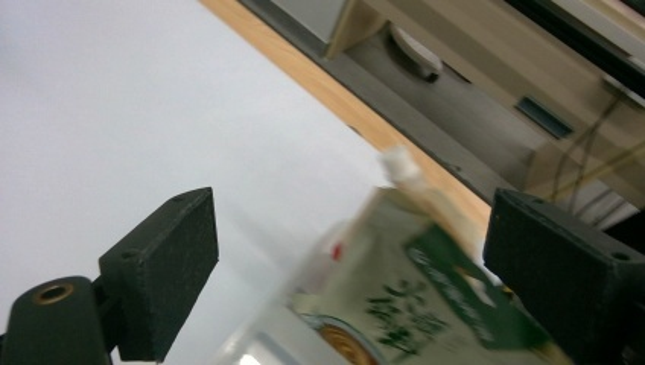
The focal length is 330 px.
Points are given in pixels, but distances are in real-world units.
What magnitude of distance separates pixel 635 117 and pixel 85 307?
1499 mm

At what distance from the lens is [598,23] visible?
993 millimetres

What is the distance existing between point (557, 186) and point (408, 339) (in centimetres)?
142.9

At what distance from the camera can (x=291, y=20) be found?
5.258 feet

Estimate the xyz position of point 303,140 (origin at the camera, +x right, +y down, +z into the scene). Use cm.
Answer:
(-2.2, -5.0, 39.6)

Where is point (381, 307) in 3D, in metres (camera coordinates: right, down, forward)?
(0.040, 0.084, 0.220)

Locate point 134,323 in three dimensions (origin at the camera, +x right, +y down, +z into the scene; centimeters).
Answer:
(-3.7, 2.8, 6.4)

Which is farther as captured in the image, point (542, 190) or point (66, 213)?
point (542, 190)

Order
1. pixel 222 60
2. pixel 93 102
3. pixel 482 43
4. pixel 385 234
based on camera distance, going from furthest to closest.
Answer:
1. pixel 482 43
2. pixel 222 60
3. pixel 93 102
4. pixel 385 234

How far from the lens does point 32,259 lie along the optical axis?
0.23 metres

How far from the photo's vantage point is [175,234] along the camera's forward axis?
0.243 feet

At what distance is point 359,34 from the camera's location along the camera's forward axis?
1.73 m

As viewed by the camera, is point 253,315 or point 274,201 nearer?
point 253,315

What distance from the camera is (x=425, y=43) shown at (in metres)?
1.34

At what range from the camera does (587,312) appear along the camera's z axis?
66 mm

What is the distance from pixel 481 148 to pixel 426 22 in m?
0.70

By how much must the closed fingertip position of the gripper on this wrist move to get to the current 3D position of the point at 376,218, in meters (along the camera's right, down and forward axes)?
(0.025, 0.016, 0.094)

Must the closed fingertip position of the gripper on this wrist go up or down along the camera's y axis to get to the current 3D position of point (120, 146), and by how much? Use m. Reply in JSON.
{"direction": "up", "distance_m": 0.040}

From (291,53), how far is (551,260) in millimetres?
507

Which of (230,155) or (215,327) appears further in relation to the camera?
(230,155)

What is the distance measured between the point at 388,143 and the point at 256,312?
307 millimetres

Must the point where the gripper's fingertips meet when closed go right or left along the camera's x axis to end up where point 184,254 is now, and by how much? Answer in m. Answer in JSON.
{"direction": "left", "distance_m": 0.041}

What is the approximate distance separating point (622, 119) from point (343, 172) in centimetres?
122.9

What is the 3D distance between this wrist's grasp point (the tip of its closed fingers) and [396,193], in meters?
0.09

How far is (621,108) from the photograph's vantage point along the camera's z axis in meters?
1.09

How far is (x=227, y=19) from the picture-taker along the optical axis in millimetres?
509

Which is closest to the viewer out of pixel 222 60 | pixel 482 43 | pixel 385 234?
pixel 385 234
